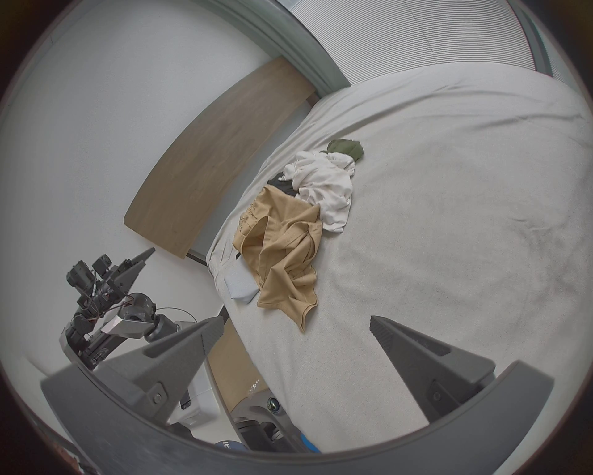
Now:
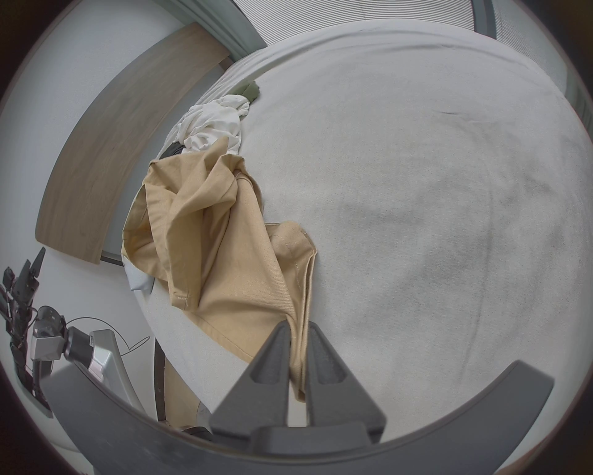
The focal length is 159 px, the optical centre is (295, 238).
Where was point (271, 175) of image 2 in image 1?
[384, 248]
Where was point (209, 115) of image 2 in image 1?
[326, 175]
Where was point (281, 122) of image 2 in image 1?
[391, 198]
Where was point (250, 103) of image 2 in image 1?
[355, 163]
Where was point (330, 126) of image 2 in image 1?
[432, 217]
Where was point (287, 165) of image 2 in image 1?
[397, 244]
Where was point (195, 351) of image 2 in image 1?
[293, 364]
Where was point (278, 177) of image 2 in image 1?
[390, 252]
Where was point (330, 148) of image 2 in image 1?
[431, 239]
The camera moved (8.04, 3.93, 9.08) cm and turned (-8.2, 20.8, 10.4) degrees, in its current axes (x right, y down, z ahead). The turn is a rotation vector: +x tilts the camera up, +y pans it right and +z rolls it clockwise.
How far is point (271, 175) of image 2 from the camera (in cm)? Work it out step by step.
Match in image 1: (384, 248)
Lens distortion: too large to triangulate
Estimated depth ≈ 19.2 cm
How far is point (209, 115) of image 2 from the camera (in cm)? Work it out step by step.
Match in image 1: (326, 175)
Lens distortion: too large to triangulate
Estimated depth ≈ 23.5 cm
